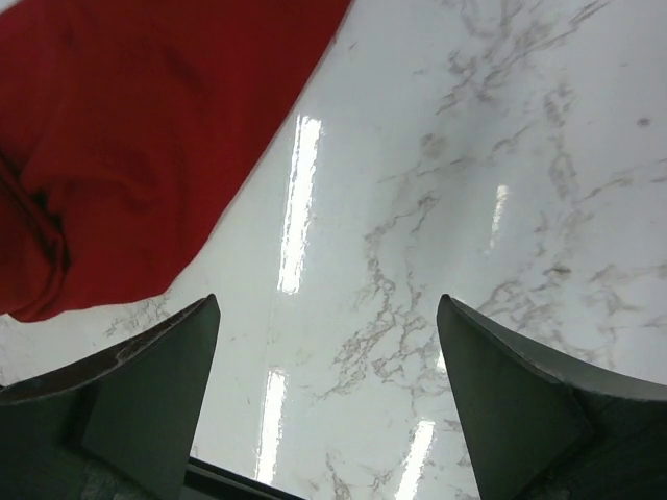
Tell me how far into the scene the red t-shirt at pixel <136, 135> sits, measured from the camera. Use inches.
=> 9.8 in.
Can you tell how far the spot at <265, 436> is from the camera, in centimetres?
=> 31.1 cm.
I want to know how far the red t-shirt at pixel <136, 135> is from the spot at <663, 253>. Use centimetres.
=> 30.0 cm.
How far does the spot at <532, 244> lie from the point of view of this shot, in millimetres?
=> 219 mm.
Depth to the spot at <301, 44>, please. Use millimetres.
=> 217 mm.
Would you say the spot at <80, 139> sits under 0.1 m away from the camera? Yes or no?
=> No.
